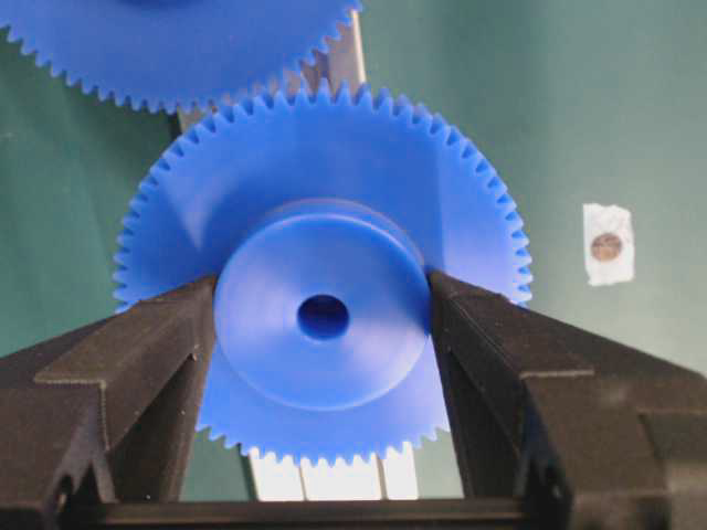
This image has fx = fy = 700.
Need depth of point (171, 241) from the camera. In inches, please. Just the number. 6.3
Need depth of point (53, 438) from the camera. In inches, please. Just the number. 3.1
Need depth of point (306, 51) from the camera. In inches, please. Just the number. 7.7
